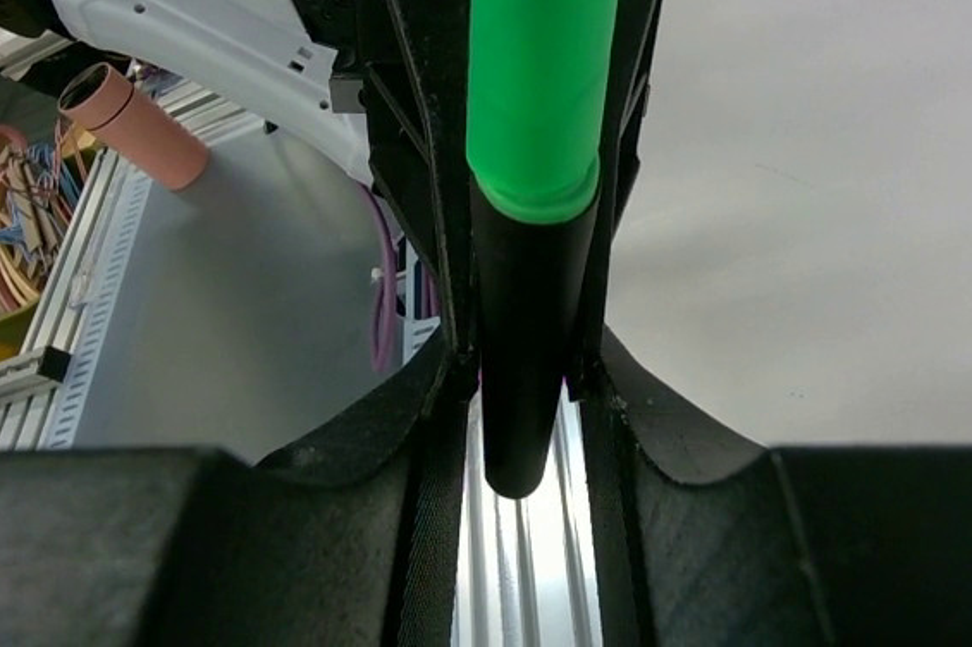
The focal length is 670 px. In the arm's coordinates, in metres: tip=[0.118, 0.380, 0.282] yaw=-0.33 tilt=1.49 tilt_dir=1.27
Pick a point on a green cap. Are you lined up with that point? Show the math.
Green cap: pixel (539, 36)
Going straight down, the gripper lands at: (714, 551)
Gap right in the picture ~ 0.036 m (measured in the arm's xy plane; from this camera angle, the point appears left of the landing spot)
Gap up in the picture ~ -0.014 m (measured in the arm's xy plane; from this camera angle, the point appears above the landing spot)
Picture right, in the arm's axes = (cos(yaw), sin(yaw)) = (cos(-0.33), sin(-0.33)) = (0.946, -0.324)
Picture up, in the arm's axes = (-sin(yaw), cos(yaw)) = (0.324, 0.946)
Move = gap right * picture right + gap up * picture up = 0.036 * (0.946, -0.324) + (-0.014) * (0.324, 0.946) = (0.030, -0.025) m
Goal = tip + move = (0.118, 0.380) + (0.030, -0.025) = (0.148, 0.355) m
Distance to move = sqrt(0.030**2 + (-0.025)**2) = 0.039 m
Lined up (within 0.02 m)? 0.039 >= 0.02, so no
